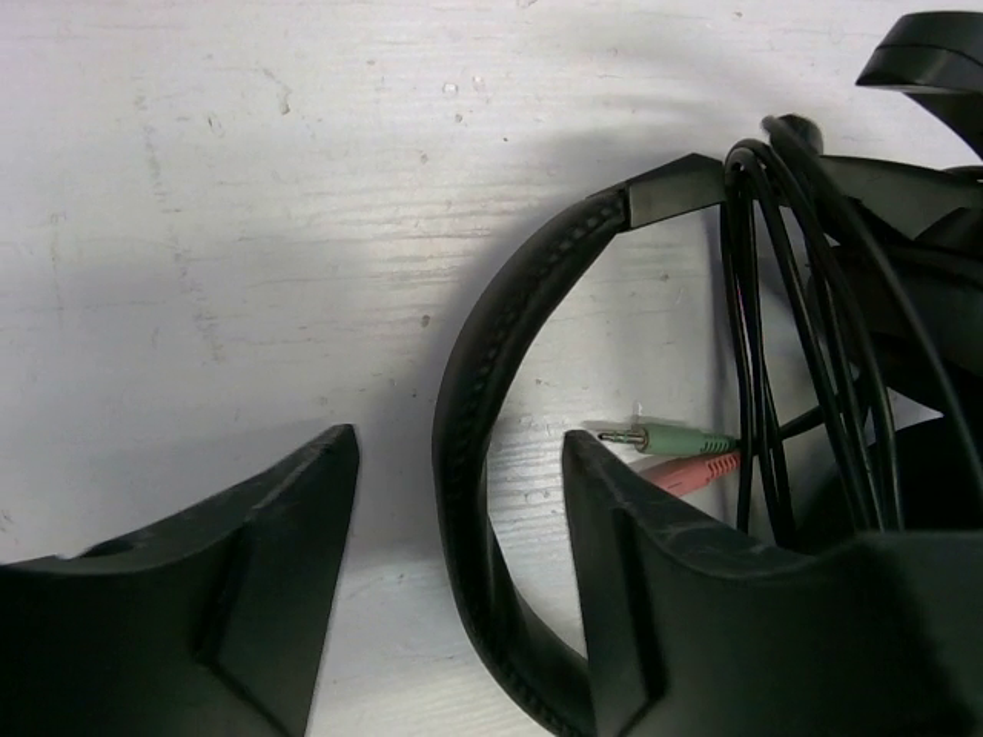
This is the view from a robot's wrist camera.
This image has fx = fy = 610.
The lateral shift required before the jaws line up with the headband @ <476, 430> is 0.2 in right.
